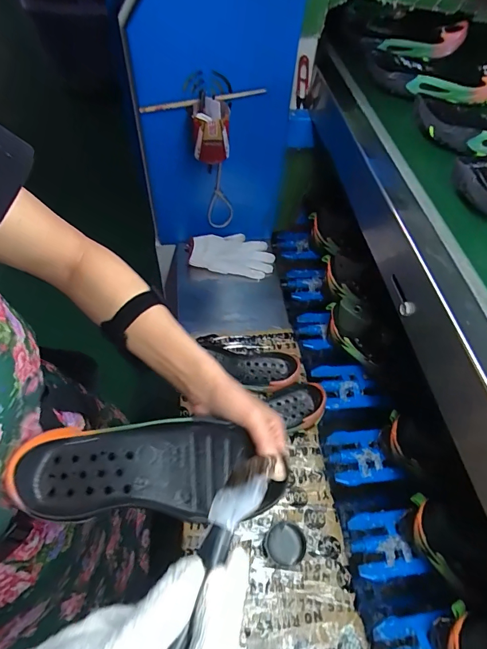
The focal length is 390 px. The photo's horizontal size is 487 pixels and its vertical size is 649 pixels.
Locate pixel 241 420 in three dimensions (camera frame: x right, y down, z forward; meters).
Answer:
(-0.002, 0.093, 0.375)

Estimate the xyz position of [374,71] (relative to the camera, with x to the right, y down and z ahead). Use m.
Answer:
(0.223, -0.432, 0.664)

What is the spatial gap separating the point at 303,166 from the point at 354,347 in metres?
0.41

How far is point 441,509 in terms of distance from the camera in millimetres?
585

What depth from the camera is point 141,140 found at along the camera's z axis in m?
0.80

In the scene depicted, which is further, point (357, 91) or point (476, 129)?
point (357, 91)

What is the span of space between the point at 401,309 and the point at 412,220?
11.4cm

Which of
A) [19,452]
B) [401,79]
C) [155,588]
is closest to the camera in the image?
[155,588]

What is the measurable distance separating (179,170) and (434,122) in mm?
490

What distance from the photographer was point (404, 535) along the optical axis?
0.62m

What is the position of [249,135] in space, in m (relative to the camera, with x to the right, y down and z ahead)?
(0.013, -0.401, 0.826)

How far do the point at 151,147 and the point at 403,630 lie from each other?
36.94 inches

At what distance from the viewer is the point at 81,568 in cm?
48.6

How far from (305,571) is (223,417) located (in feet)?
1.13

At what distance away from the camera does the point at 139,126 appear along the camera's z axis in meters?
0.77

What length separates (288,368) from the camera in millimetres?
735

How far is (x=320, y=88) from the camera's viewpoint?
28.78 inches

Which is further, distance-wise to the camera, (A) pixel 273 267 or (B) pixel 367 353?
(A) pixel 273 267

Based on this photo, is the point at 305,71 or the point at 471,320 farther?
the point at 305,71

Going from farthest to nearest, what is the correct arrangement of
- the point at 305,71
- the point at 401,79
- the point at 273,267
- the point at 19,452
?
the point at 273,267
the point at 305,71
the point at 401,79
the point at 19,452

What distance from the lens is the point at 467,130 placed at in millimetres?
528

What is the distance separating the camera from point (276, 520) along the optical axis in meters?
0.59

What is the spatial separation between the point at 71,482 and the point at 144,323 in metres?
0.17
